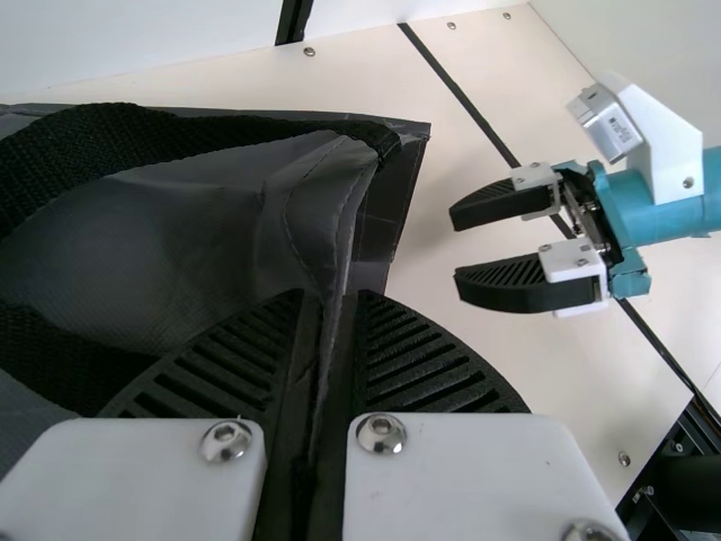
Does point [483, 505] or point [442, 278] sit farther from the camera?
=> point [442, 278]
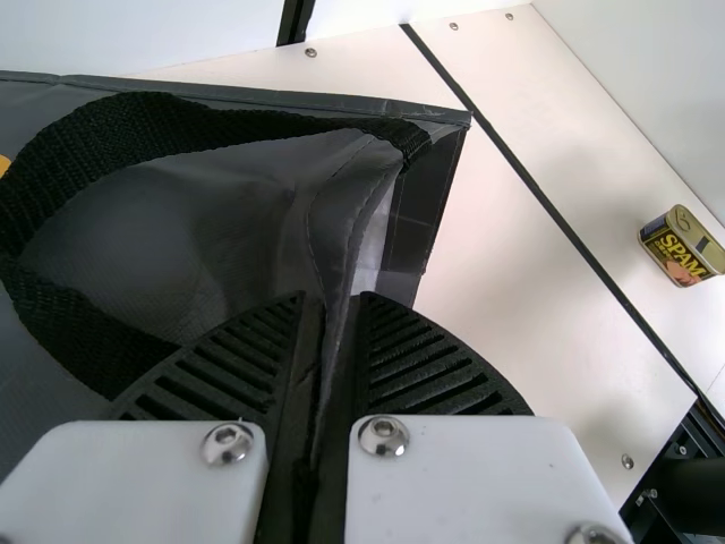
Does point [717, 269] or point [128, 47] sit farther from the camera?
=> point [717, 269]
